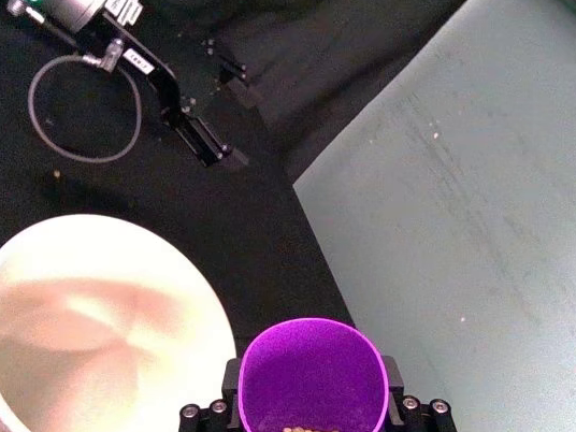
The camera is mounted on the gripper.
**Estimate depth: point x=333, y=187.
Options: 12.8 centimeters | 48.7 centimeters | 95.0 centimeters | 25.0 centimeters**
95.0 centimeters

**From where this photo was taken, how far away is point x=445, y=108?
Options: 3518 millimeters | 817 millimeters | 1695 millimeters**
817 millimeters

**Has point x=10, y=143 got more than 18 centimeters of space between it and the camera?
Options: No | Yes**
Yes

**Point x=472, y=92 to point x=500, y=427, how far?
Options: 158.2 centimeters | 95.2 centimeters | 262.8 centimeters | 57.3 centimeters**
57.3 centimeters

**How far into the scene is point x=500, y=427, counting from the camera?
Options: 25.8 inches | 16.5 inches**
25.8 inches

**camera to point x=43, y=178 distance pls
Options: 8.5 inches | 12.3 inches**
12.3 inches

